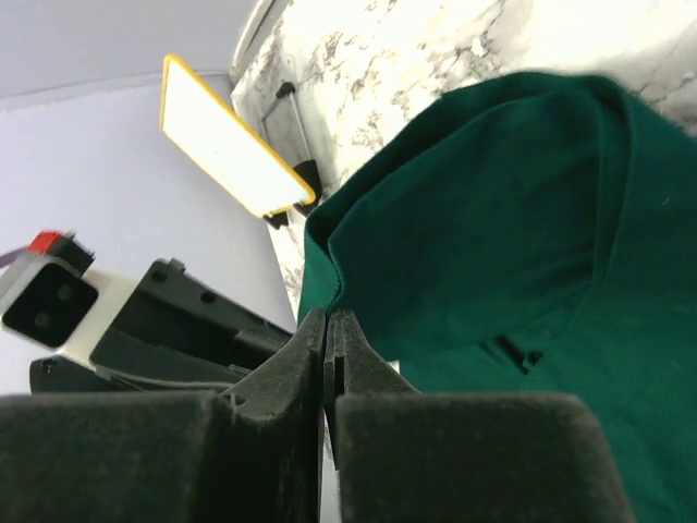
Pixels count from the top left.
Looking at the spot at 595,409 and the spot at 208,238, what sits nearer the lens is the spot at 595,409.
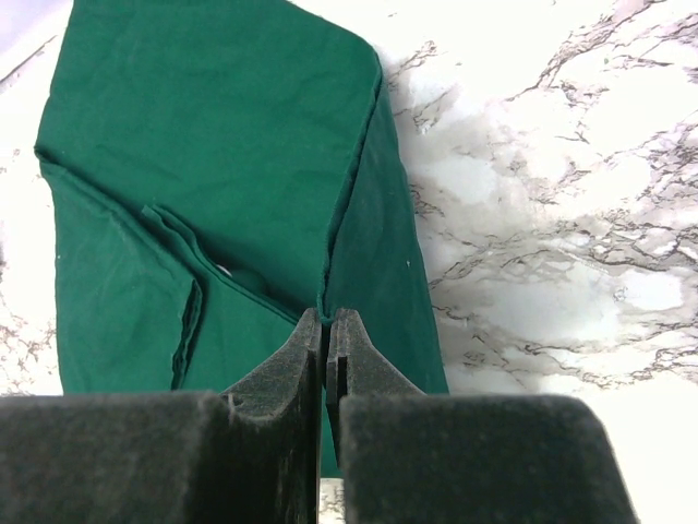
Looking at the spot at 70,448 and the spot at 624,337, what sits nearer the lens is the spot at 70,448.
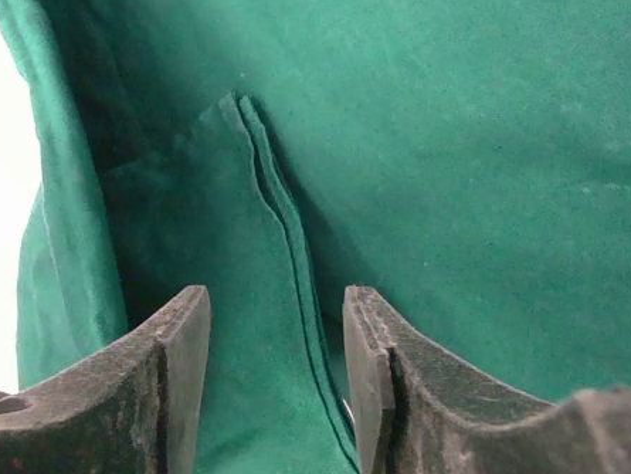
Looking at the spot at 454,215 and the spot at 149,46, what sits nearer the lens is the spot at 454,215.
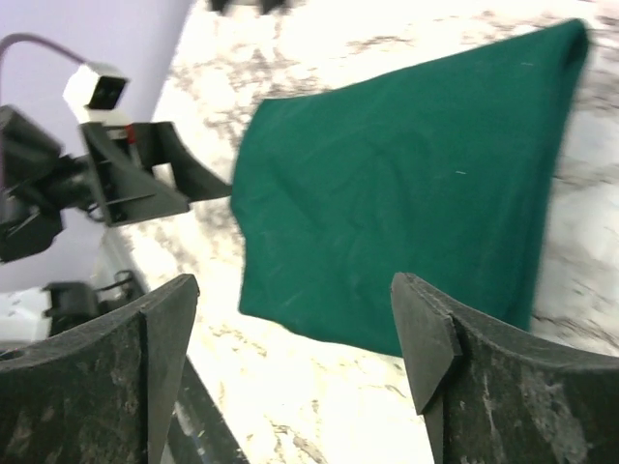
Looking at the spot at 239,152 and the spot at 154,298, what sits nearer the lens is the spot at 154,298.
